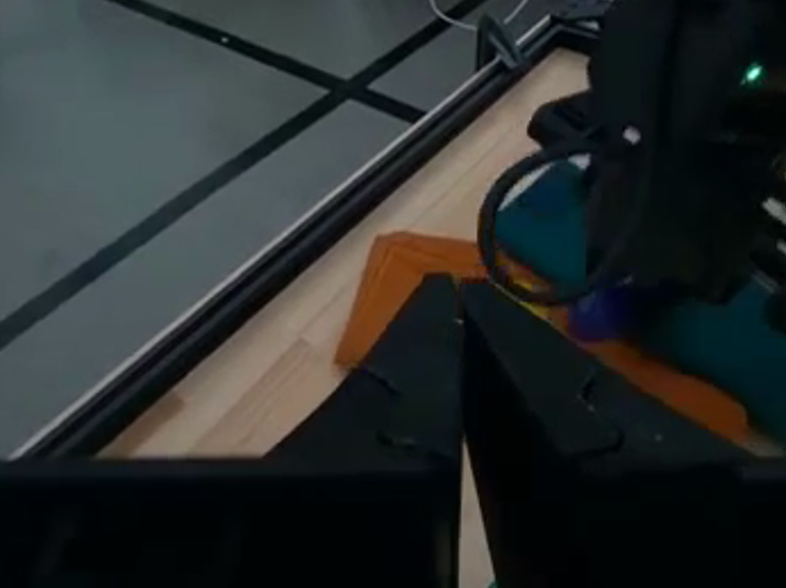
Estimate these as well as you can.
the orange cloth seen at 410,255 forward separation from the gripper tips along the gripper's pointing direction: 36.6 centimeters
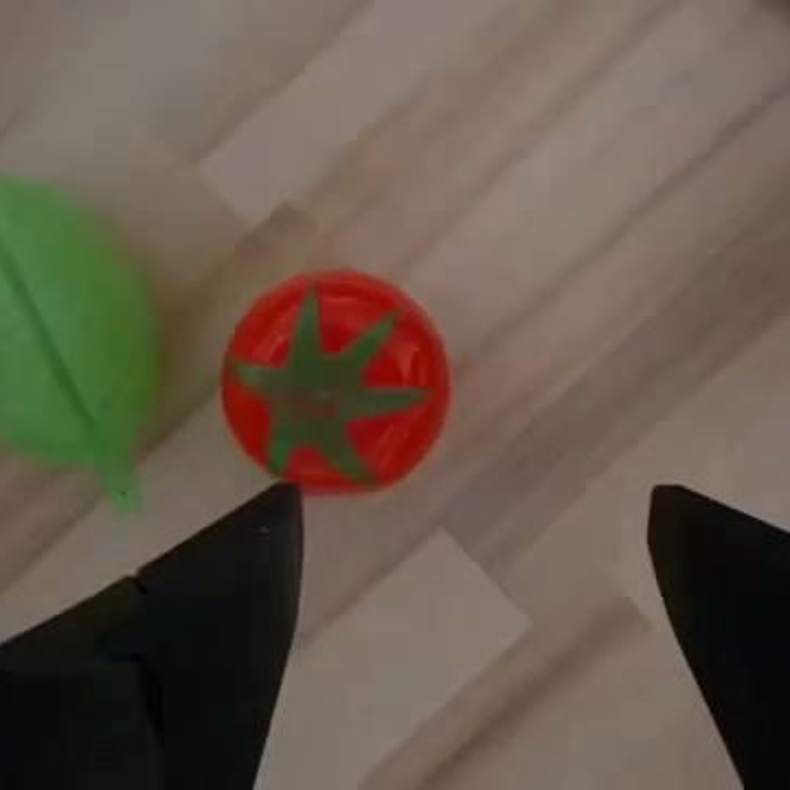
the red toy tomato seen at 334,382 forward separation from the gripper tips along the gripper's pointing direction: 4.9 centimeters
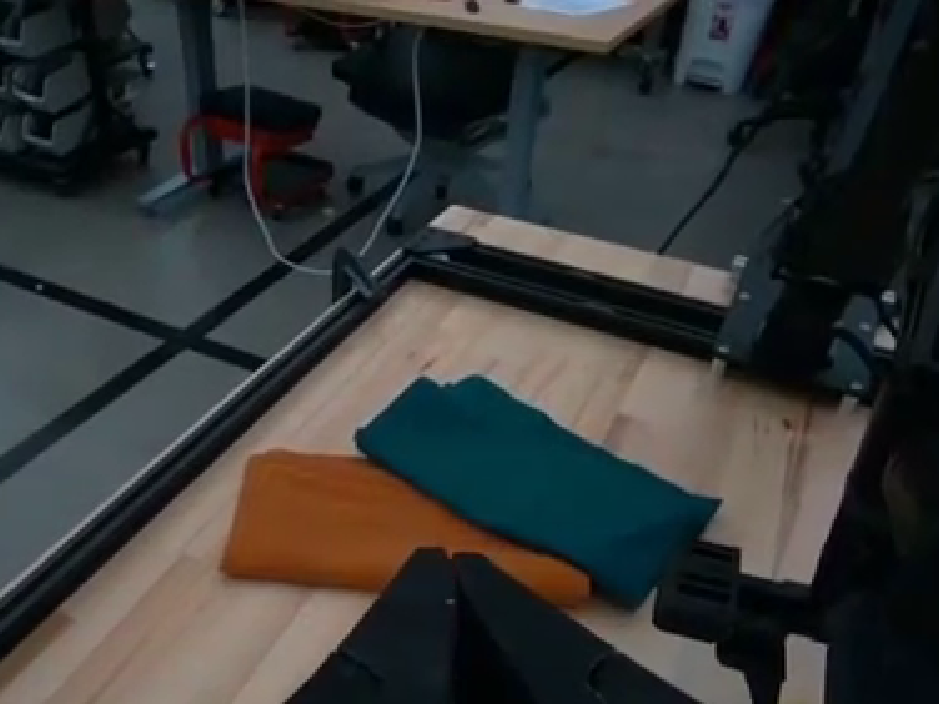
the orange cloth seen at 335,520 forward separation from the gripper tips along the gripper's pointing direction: 40.9 centimeters
